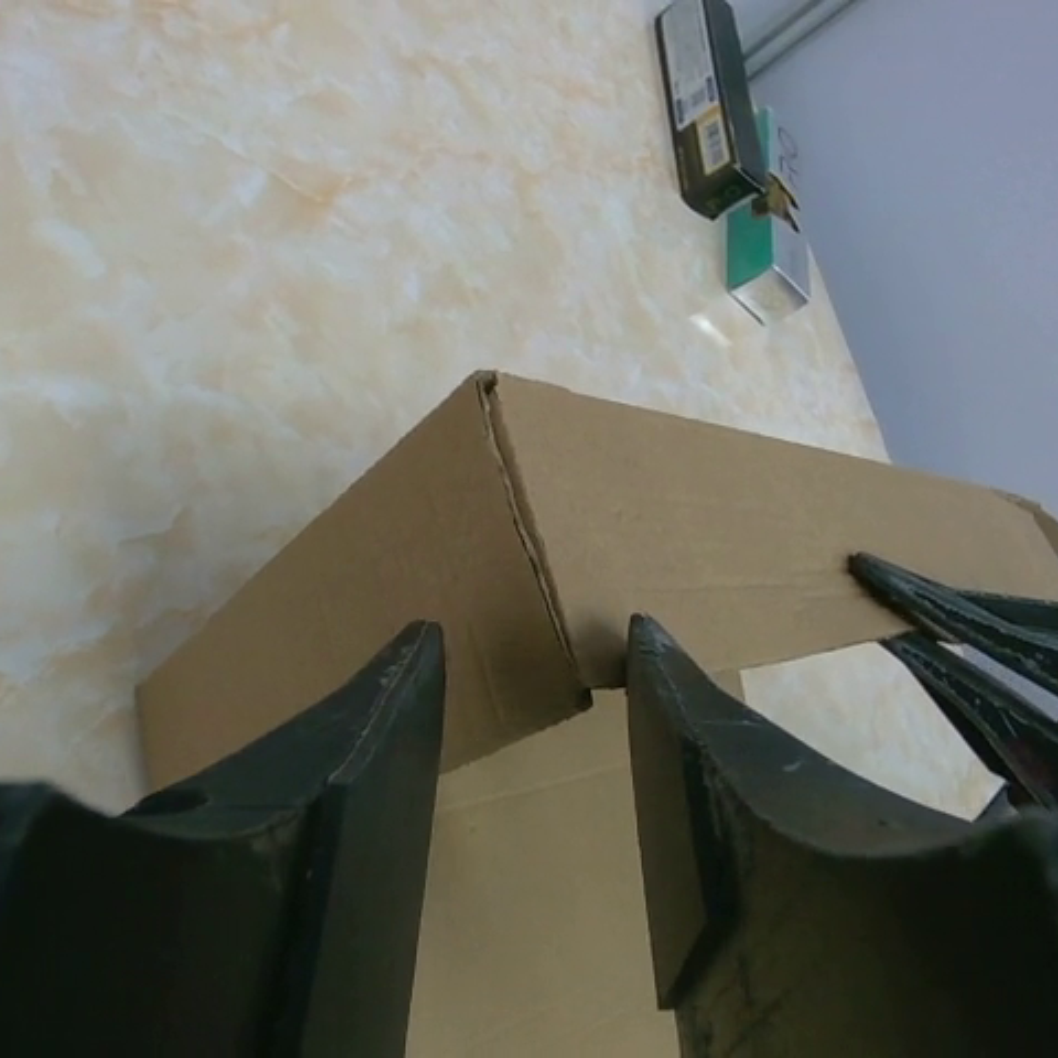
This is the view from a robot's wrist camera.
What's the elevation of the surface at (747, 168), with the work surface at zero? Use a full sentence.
Measured up from the work surface, the surface at (747, 168) is at 4.7 centimeters.
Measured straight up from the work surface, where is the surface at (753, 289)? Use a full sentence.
The surface at (753, 289) is 1.6 centimeters above the work surface.
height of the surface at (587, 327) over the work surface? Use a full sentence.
The surface at (587, 327) is 0.0 centimeters above the work surface.
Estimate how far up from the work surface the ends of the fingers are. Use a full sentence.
The fingertips are 17.3 centimeters off the work surface.
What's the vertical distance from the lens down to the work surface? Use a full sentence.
The camera is 28.0 centimeters above the work surface.
